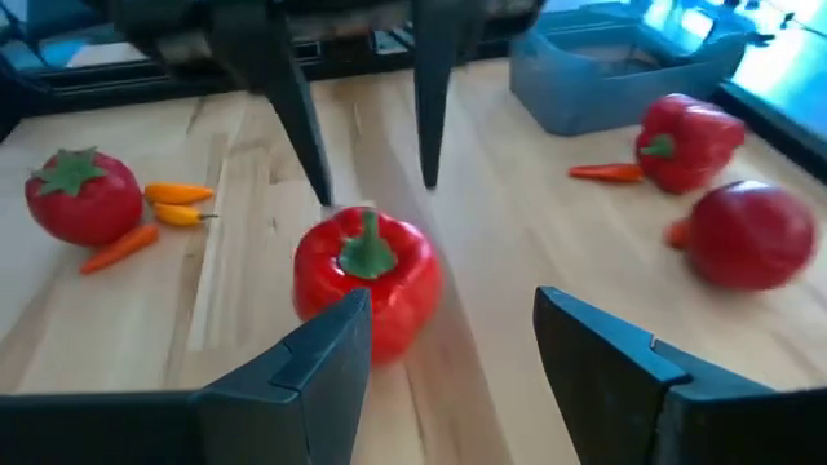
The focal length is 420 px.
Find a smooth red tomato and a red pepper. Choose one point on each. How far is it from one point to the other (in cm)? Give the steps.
Smooth red tomato: at (751, 247), depth ≈ 24.5 cm
Red pepper: at (363, 251), depth ≈ 20.9 cm
Gap in the image plane ≈ 22.3 cm
Depth gap = 24.5 - 20.9 = 3.6 cm
Total distance = √(gap in the image plane² + depth gap²) = √(22.3² + 3.6²) = 22.6 cm
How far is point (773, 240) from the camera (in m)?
0.241
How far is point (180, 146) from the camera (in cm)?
40.9
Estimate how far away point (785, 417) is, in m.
0.042
